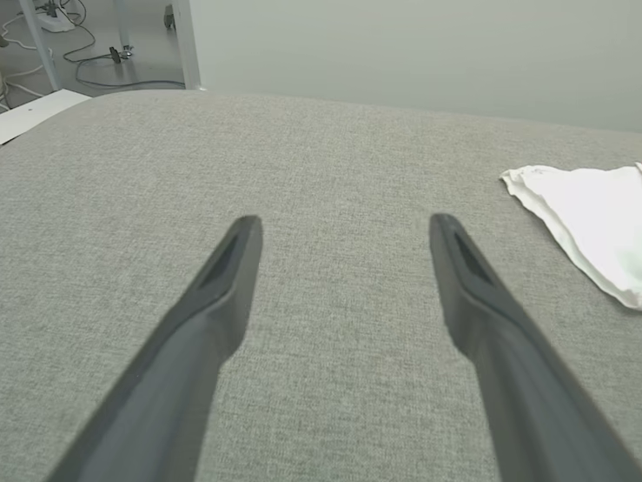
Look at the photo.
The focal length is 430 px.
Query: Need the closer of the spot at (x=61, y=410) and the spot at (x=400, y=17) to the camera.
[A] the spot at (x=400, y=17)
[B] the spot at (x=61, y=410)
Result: [B] the spot at (x=61, y=410)
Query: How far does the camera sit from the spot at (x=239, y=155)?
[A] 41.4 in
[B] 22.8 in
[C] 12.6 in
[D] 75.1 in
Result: [C] 12.6 in
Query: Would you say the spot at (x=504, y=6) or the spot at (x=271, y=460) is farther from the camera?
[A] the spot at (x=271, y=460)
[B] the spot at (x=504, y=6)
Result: [B] the spot at (x=504, y=6)
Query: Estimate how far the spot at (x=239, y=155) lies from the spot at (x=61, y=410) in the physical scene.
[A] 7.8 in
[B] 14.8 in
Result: [A] 7.8 in
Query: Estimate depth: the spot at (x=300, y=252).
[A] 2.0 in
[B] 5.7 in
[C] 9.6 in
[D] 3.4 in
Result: [C] 9.6 in
